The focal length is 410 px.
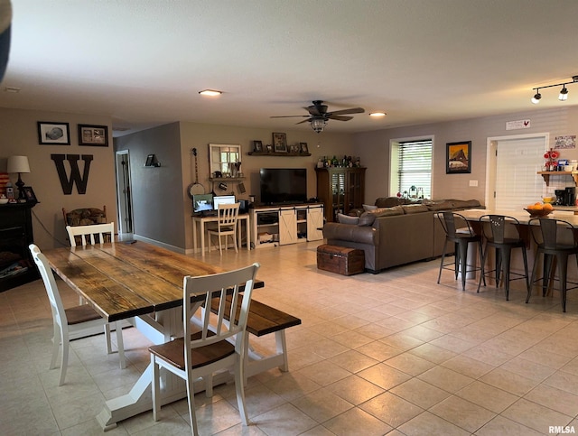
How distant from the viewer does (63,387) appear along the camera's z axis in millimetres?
2738

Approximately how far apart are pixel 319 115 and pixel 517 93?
255 cm

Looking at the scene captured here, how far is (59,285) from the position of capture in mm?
5250

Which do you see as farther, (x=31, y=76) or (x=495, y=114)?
(x=495, y=114)

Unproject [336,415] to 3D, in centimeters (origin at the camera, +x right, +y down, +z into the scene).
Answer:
(28, 115, 238)

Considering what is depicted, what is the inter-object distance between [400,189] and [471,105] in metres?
3.31

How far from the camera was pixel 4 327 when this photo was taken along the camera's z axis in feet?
12.5

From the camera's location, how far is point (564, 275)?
3.97 m

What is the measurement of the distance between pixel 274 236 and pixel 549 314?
5131mm

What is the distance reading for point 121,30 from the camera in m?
2.79

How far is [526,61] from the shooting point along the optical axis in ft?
12.3

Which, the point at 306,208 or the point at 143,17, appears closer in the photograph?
the point at 143,17

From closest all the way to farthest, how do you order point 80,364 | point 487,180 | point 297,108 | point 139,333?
point 80,364, point 139,333, point 297,108, point 487,180

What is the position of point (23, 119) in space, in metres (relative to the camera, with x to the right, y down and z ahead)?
(-3.75, -1.39, 5.77)

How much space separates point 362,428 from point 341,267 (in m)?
3.41

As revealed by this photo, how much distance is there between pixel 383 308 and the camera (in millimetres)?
4215

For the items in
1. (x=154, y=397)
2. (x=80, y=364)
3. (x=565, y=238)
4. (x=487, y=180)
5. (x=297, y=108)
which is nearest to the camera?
(x=154, y=397)

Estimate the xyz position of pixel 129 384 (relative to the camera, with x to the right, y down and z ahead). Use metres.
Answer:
(-1.09, 1.13, 2.79)

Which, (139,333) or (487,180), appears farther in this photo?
(487,180)

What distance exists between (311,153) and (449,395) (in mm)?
7156

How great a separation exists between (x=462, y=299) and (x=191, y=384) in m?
3.34

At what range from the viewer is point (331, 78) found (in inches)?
167

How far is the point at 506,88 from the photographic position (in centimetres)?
494
